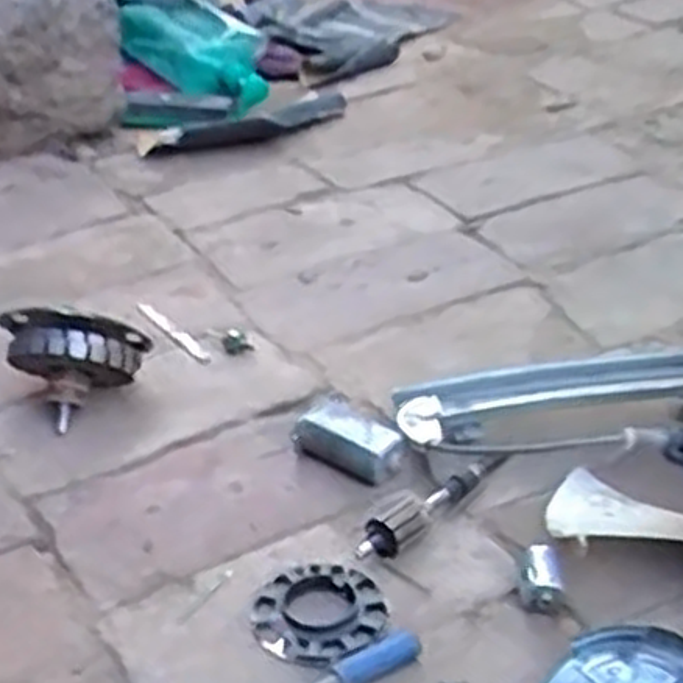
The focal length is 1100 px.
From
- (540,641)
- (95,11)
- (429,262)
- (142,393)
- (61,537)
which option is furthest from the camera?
(95,11)

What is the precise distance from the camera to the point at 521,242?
3.345ft

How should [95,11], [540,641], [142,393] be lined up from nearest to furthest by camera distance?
[540,641]
[142,393]
[95,11]

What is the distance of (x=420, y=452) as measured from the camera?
2.403ft

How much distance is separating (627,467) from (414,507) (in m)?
0.14

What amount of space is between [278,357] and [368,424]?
158 mm

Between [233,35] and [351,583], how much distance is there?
927mm

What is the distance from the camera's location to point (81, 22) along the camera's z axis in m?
1.19

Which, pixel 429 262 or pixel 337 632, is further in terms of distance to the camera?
pixel 429 262

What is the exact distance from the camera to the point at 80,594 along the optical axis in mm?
645

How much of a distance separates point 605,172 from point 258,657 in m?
0.75

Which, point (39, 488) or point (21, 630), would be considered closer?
point (21, 630)

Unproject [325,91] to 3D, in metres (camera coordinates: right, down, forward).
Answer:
(-0.020, -0.309, 1.399)

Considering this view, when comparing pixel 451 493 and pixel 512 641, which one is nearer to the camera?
pixel 512 641

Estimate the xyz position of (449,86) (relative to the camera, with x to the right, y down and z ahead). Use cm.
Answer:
(13.7, -32.0, 142.2)

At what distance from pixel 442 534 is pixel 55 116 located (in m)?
0.74

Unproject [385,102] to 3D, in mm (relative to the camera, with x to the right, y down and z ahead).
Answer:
(54, -288, 1361)

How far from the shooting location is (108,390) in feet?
2.69

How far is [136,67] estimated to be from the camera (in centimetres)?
142.3

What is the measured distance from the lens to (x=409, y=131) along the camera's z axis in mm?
1293

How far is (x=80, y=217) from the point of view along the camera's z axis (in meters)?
1.10

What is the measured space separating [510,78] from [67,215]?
2.005 feet

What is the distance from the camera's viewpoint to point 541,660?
1.930 feet
